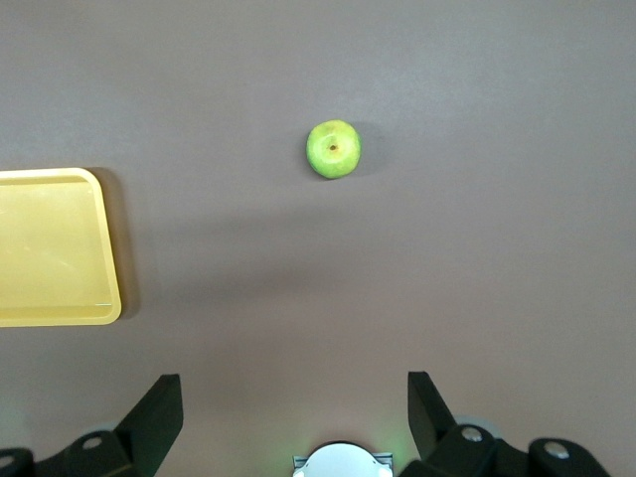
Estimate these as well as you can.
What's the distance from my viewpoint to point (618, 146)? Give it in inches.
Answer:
~22.3 inches
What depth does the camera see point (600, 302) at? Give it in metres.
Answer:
~0.624 metres
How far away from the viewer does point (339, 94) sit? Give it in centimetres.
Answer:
~57.0 centimetres
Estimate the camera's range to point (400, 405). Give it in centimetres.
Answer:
~69.1 centimetres
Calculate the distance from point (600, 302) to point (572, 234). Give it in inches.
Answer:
~5.1 inches
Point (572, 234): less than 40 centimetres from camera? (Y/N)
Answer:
N
